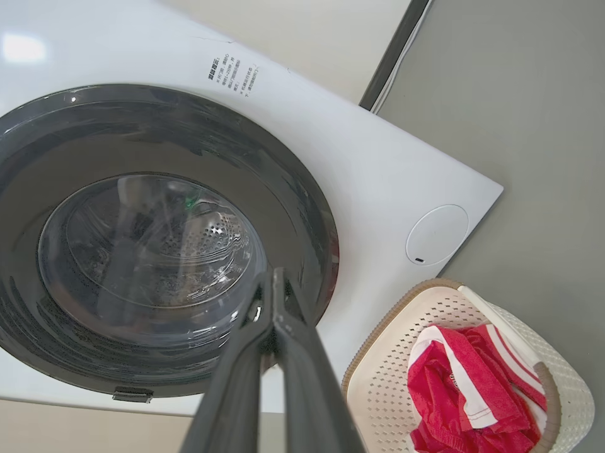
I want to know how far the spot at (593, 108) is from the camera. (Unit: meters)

0.463 m

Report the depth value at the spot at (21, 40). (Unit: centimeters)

26.7 cm

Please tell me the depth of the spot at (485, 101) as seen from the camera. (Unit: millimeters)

629 mm

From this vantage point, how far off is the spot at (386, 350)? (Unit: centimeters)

50.1 cm

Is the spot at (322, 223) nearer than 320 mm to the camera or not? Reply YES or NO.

NO

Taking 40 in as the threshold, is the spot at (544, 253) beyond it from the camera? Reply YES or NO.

NO

